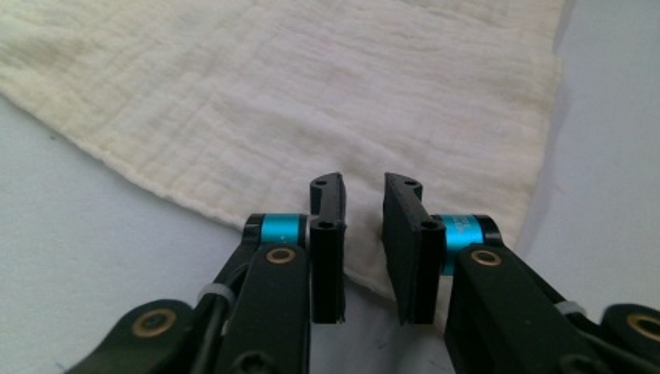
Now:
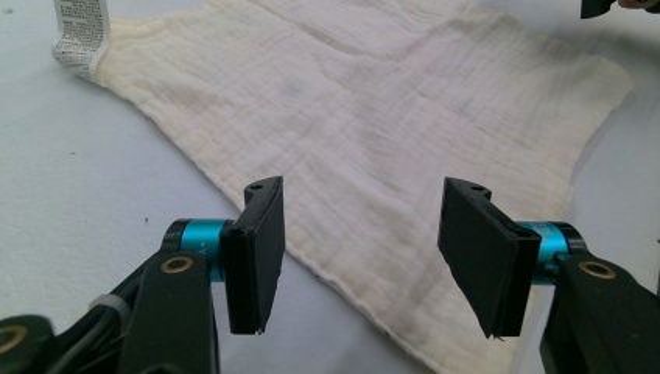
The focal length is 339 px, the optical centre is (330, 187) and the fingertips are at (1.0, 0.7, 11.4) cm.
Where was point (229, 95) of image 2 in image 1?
[100, 38]
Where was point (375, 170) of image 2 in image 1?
[306, 95]
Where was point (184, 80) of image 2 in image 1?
[35, 31]
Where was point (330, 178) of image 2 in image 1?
[245, 115]
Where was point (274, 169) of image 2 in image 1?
[169, 120]
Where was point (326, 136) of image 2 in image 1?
[235, 67]
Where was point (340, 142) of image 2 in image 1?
[254, 70]
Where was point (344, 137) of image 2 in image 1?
[260, 63]
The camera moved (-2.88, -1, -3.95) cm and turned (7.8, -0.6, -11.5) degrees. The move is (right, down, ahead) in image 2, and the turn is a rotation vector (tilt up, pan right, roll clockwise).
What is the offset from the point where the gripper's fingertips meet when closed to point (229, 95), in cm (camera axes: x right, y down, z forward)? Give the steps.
In image 1: (100, 38)
Lens distortion: small
Corrected for the turn = (100, 38) rotated by (-7.8, 0.6, 11.5) degrees = (145, 52)
Shift in x = 145 - 229 = -84 px
Pixels from centre = 145 - 330 = -185 px
Depth = (focal length * move right - pixels from centre * move ahead) / shift = (339 * (-2.88) - (-185) * (-3.95)) / (-84) = (-976.32 - 730.75) / (-84) = -1707.07 / (-84) = 20.3 cm
Right of the camera = (x - centre x) * depth / focal length = (229 - 330) * 20.3 / 339 = -6.0 cm
Down from the camera = (y - centre y) * depth / focal length = (95 - 187) * 20.3 / 339 = -5.5 cm
From the fingertips = (right, down, depth) - fingertips = (-6.0, -5.5, 20.3) - (1.0, 0.7, 11.4) = (-7.0, -6.2, 8.9) cm
If I closed now, would that point be between the fingertips? no
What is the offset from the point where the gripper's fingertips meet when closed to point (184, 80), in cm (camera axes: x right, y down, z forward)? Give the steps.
In image 1: (35, 31)
Lens distortion: small
Corrected for the turn = (35, 31) rotated by (-7.8, 0.6, 11.5) degrees = (89, 34)
Shift in x = 89 - 184 = -95 px
Pixels from centre = 89 - 330 = -241 px
Depth = (focal length * move right - pixels from centre * move ahead) / shift = (339 * (-2.88) - (-241) * (-3.95)) / (-95) = (-976.32 - 951.95) / (-95) = -1928.27 / (-95) = 20.3 cm
Right of the camera = (x - centre x) * depth / focal length = (184 - 330) * 20.3 / 339 = -8.7 cm
Down from the camera = (y - centre y) * depth / focal length = (80 - 187) * 20.3 / 339 = -6.4 cm
From the fingertips = (right, down, depth) - fingertips = (-8.7, -6.4, 20.3) - (1.0, 0.7, 11.4) = (-9.7, -7.1, 8.9) cm
If I closed now, would that point be between the fingertips? no
